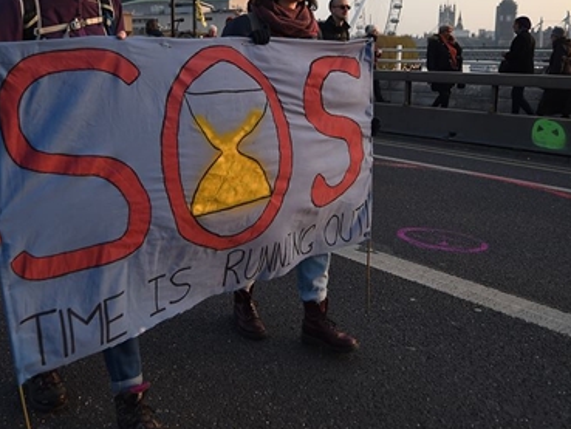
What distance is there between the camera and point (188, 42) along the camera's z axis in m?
2.93

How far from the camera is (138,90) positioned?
280 centimetres

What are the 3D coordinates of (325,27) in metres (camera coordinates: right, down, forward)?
(0.67, -3.11, 10.97)

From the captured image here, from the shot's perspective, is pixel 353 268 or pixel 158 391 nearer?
pixel 158 391

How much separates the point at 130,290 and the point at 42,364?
43 centimetres

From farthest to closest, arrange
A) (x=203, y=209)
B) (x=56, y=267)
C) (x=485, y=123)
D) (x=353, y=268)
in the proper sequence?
(x=485, y=123)
(x=353, y=268)
(x=203, y=209)
(x=56, y=267)

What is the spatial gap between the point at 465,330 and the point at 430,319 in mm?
215

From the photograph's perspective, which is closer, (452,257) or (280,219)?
(280,219)

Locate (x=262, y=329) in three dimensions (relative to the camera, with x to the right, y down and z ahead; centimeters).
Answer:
(-12, 60, 358)

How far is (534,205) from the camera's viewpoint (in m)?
6.26

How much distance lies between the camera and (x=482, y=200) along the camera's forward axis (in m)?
6.47

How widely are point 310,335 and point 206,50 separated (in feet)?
4.91

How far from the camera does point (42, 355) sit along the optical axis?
2.58 metres

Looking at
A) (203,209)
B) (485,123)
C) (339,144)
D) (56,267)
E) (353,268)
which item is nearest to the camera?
(56,267)

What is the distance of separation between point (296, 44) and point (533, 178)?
16.6 ft

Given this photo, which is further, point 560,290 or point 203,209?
point 560,290

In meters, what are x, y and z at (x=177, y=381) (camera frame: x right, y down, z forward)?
(-0.49, 0.76, 3.15)

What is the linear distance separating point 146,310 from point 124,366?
25 centimetres

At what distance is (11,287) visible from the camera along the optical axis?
8.14 ft

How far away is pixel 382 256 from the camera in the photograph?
190 inches

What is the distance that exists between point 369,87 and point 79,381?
7.14ft

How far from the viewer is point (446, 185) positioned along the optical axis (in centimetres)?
720

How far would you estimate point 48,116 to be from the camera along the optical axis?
2547 mm
